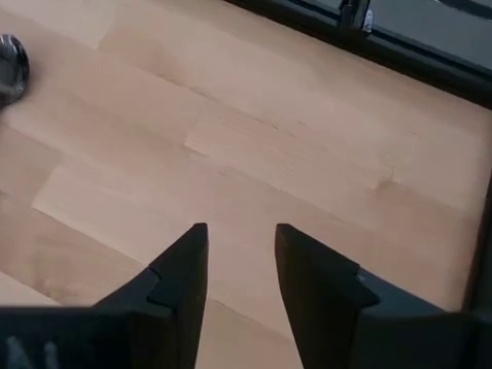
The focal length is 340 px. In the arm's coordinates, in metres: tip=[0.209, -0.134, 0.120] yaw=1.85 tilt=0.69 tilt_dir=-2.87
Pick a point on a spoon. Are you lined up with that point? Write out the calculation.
Spoon: pixel (4, 63)
Going straight down, the gripper lands at: (227, 274)
Offset right in the picture ~ -0.175 m
Offset up in the picture ~ 0.158 m
Picture right, in the arm's axes = (cos(yaw), sin(yaw)) = (cos(1.85), sin(1.85)) = (-0.276, 0.961)
Picture up, in the arm's axes = (-sin(yaw), cos(yaw)) = (-0.961, -0.276)
Move = offset right * picture right + offset up * picture up = -0.175 * (-0.276, 0.961) + 0.158 * (-0.961, -0.276) = (-0.104, -0.212) m
New position = tip + move = (0.209, -0.134) + (-0.104, -0.212) = (0.105, -0.346) m
Length of the move = sqrt((-0.104)**2 + (-0.212)**2) = 0.236 m
Lined up (within 0.02 m)? 0.236 >= 0.02, so no
